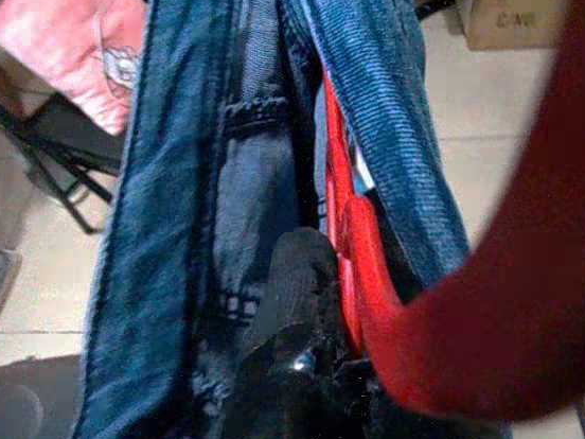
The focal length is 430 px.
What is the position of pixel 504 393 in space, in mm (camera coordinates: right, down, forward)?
(31, 25, 60)

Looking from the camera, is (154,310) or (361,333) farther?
(154,310)

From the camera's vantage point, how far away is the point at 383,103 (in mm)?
92

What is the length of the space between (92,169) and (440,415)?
0.96m

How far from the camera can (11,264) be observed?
3.924ft

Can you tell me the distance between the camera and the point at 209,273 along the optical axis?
12.1 centimetres

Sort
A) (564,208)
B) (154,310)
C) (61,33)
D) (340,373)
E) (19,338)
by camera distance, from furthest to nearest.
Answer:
(19,338) → (61,33) → (154,310) → (340,373) → (564,208)

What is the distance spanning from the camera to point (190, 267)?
12.0 cm

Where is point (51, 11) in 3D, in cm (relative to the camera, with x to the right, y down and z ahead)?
(-36.4, -31.5, 64.8)

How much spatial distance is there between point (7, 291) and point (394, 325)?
4.420 feet

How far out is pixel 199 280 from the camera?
11.9 centimetres

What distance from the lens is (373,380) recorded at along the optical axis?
0.227ft

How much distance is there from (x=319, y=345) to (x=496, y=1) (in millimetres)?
1394

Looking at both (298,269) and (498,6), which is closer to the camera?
(298,269)

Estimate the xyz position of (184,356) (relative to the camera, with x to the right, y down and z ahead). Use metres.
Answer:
(-0.028, 0.036, 0.114)

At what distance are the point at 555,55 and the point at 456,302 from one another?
0.134 ft

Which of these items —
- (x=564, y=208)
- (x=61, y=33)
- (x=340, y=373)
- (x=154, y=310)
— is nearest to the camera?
(x=564, y=208)

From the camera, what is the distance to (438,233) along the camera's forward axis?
8.0 cm

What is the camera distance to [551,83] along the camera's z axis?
60 millimetres

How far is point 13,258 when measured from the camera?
120.7cm

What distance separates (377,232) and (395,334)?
0.055ft

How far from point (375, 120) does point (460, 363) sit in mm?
51

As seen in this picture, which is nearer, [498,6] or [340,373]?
[340,373]
